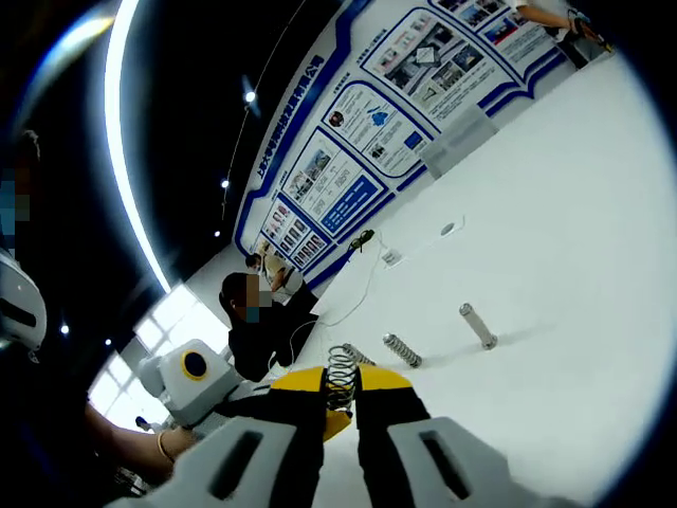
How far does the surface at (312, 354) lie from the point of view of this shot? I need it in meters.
0.54
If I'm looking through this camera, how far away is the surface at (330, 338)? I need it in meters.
0.53
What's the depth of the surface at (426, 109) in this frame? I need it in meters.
1.56
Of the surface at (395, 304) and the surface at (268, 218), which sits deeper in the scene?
surface at (268, 218)
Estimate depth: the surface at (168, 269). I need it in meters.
3.55
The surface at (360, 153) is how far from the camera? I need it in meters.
2.18
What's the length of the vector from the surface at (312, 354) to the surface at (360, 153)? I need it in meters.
2.17
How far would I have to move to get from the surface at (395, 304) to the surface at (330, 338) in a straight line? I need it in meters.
0.21
